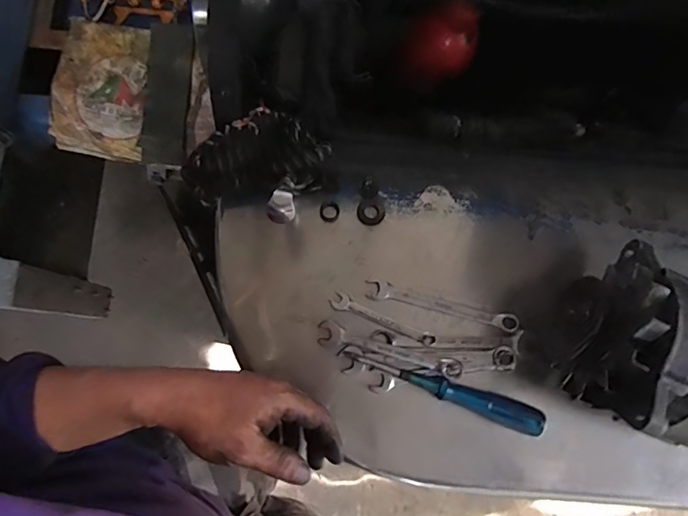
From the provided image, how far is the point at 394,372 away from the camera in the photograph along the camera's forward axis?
460 mm

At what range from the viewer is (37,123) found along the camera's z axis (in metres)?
0.81

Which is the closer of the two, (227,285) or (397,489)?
(227,285)

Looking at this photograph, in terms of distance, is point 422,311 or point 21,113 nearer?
point 422,311

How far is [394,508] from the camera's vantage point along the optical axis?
1.30m

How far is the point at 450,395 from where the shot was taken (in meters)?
0.45

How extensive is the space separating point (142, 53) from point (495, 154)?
665mm

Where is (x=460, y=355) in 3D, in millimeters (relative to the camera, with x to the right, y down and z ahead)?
(114, 96, 466)

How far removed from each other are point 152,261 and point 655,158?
120.2 cm

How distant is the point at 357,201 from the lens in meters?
0.50

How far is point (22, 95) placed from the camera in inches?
31.27

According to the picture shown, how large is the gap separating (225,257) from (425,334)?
0.22m

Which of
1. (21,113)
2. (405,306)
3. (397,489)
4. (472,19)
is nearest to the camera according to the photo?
(405,306)

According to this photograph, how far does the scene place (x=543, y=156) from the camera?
1.778 feet

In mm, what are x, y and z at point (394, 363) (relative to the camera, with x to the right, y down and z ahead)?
(49, 104, 461)

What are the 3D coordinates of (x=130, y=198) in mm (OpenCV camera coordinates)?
(-590, -165, 1250)

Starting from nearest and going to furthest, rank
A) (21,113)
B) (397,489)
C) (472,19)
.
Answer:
(472,19) → (21,113) → (397,489)

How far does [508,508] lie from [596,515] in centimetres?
24.1

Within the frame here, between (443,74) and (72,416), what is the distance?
58.5 cm

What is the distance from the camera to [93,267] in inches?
49.19

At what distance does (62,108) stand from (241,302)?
1.908ft

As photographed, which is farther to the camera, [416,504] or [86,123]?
[416,504]

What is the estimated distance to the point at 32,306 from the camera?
2.555 feet
